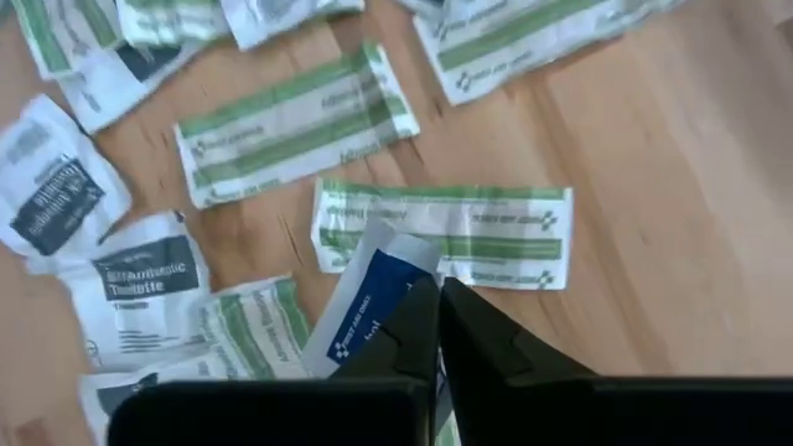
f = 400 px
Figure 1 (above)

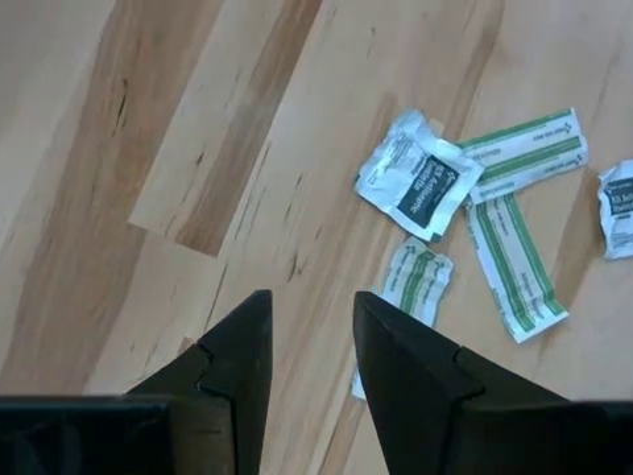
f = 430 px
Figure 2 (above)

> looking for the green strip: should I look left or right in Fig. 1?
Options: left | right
left
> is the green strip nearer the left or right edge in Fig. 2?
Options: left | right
right
